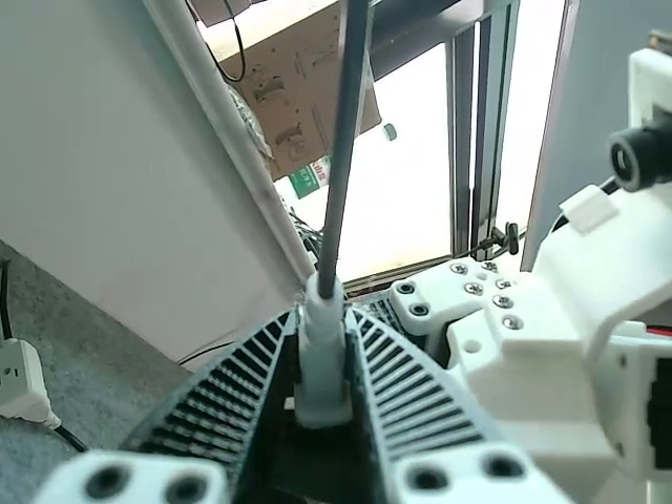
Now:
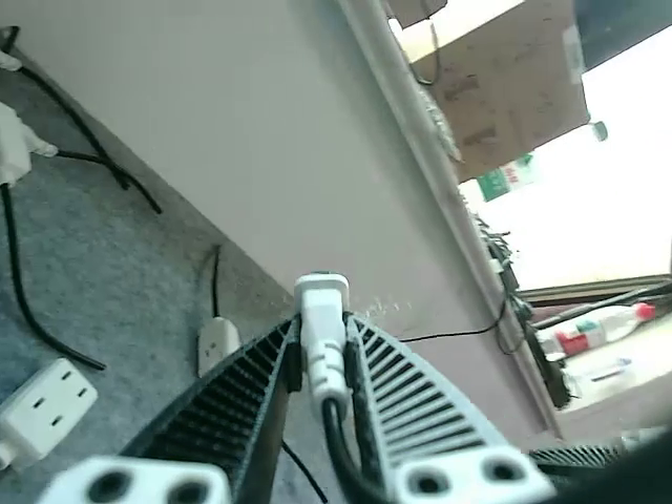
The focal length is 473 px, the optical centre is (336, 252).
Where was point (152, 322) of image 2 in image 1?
out of view
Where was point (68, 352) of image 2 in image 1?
out of view
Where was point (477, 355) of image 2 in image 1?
hidden
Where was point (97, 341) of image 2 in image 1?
out of view
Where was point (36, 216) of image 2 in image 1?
out of view
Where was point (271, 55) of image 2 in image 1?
out of view
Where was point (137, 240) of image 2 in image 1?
out of view
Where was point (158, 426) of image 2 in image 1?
on the gripper
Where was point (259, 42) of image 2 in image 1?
out of view
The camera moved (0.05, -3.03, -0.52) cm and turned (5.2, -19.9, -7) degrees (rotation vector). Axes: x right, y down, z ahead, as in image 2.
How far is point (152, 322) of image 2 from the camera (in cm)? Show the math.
In image 1: out of view, so can't triangulate
Depth ≈ 35.9 cm
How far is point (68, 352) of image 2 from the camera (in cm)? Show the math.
In image 1: out of view, so can't triangulate
Depth ≈ 27.7 cm
